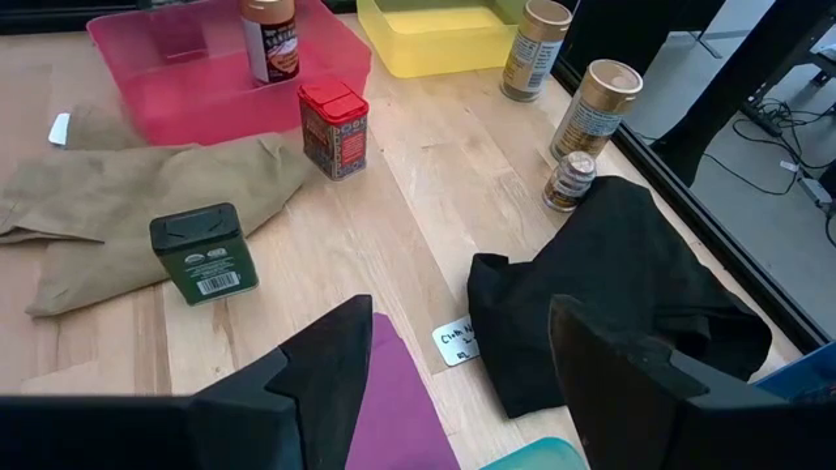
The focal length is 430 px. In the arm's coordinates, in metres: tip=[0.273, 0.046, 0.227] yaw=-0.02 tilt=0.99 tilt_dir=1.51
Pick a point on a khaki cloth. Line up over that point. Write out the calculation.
Khaki cloth: at (82, 197)
Spot straight below the gripper: (416, 453)
Offset right in the image ≈ -0.299 m
Offset up in the image ≈ 0.198 m
Image right, in the arm's axes = (cos(yaw), sin(yaw)) = (cos(-0.02), sin(-0.02)) = (1.000, -0.020)
Image up, in the arm's axes = (-sin(yaw), cos(yaw)) = (0.020, 1.000)
Move = offset right · image right + offset up · image up = -0.299 · (1.000, -0.020) + 0.198 · (0.020, 1.000) = (-0.295, 0.204) m
New position = tip + move = (0.273, 0.046) + (-0.295, 0.204) = (-0.022, 0.250) m
Length of the move = √((-0.295)² + 0.204²) = 0.359 m
Lined up already (within 0.02 m)? 0.359 ≥ 0.02, so no
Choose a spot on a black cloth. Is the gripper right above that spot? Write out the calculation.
Black cloth: at (617, 260)
Spot straight below the gripper: (416, 453)
Offset right in the image ≈ 0.184 m
Offset up in the image ≈ 0.163 m
Image right, in the arm's axes = (cos(yaw), sin(yaw)) = (cos(-0.02), sin(-0.02)) = (1.000, -0.020)
Image up, in the arm's axes = (-sin(yaw), cos(yaw)) = (0.020, 1.000)
Move = offset right · image right + offset up · image up = 0.184 · (1.000, -0.020) + 0.163 · (0.020, 1.000) = (0.187, 0.159) m
New position = tip + move = (0.273, 0.046) + (0.187, 0.159) = (0.460, 0.205) m
Length of the move = √(0.187² + 0.159²) = 0.245 m
Lined up (within 0.02 m)? 0.245 ≥ 0.02, so no
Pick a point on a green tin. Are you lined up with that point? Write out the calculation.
Green tin: at (199, 243)
Spot straight below the gripper: (416, 453)
Offset right in the image ≈ -0.156 m
Offset up in the image ≈ 0.121 m
Image right, in the arm's axes = (cos(yaw), sin(yaw)) = (cos(-0.02), sin(-0.02)) = (1.000, -0.020)
Image up, in the arm's axes = (-sin(yaw), cos(yaw)) = (0.020, 1.000)
Move = offset right · image right + offset up · image up = -0.156 · (1.000, -0.020) + 0.121 · (0.020, 1.000) = (-0.154, 0.124) m
New position = tip + move = (0.273, 0.046) + (-0.154, 0.124) = (0.119, 0.170) m
Length of the move = √((-0.154)² + 0.124²) = 0.198 m
Lined up (within 0.02 m)? 0.198 ≥ 0.02, so no
